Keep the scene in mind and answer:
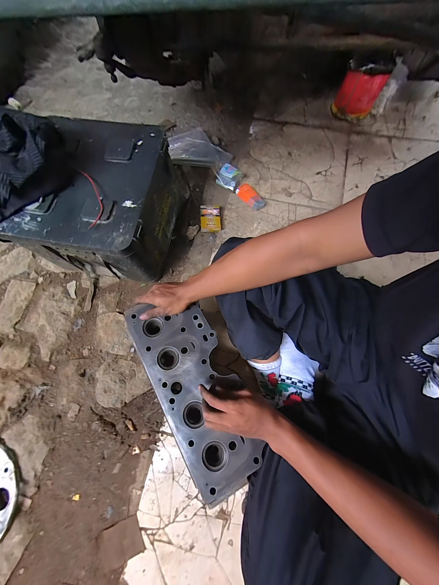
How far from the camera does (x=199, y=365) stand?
43.8 cm

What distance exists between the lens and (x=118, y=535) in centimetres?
44.2

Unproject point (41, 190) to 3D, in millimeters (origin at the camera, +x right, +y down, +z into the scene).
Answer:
(-422, -239, 473)

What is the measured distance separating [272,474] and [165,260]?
23.84 inches

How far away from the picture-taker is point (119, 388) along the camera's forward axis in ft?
1.722

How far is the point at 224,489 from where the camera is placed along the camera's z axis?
14.17 inches

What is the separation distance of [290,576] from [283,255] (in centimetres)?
44.5

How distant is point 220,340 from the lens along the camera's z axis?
0.591m

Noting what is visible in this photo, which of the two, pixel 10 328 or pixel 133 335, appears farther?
pixel 10 328

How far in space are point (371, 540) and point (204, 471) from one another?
25.7 cm

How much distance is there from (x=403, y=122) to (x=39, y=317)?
1.526 m

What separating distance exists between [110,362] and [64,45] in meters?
1.695

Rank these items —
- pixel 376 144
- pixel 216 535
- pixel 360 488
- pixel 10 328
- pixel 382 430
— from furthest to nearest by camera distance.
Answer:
pixel 376 144 > pixel 10 328 > pixel 216 535 > pixel 382 430 > pixel 360 488

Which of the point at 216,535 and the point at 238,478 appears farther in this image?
the point at 216,535

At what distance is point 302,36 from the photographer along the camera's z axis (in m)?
0.478

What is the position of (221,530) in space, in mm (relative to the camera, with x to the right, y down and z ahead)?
(2, 559, 442)

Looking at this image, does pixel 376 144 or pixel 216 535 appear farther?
pixel 376 144

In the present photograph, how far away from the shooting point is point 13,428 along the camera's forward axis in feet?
1.691

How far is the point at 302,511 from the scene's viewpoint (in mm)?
293

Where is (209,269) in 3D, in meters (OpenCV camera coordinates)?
(-0.022, -0.044, 0.398)

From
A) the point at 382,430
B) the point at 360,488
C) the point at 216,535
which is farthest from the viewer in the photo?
the point at 216,535

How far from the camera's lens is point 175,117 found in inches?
35.37

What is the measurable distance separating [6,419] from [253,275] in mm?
767
